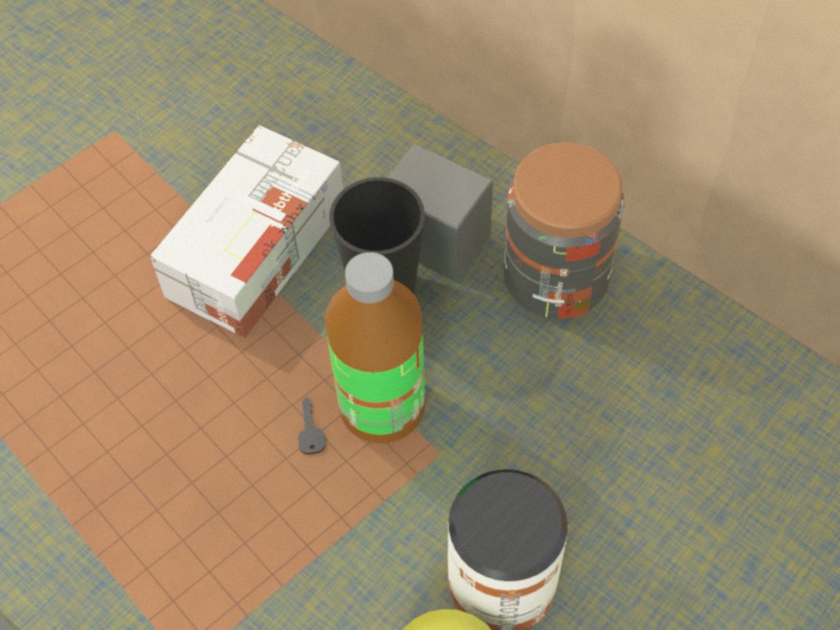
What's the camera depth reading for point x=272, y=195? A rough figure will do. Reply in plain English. It's 98 centimeters away.
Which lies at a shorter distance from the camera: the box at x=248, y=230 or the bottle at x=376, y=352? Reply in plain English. The bottle, I think.
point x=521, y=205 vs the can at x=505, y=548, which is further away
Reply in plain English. Point x=521, y=205 is further away.
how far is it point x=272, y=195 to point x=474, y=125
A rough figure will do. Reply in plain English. Around 48 centimeters, point to point.
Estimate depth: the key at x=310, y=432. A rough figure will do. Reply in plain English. It's about 94 centimeters away.
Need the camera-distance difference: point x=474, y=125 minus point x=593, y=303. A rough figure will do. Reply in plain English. Point x=474, y=125 sits 44 centimeters further back.
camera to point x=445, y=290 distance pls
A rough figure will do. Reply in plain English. It's 100 centimeters away.
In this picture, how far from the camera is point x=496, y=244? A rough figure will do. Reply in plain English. It's roughly 103 centimeters from the lens.
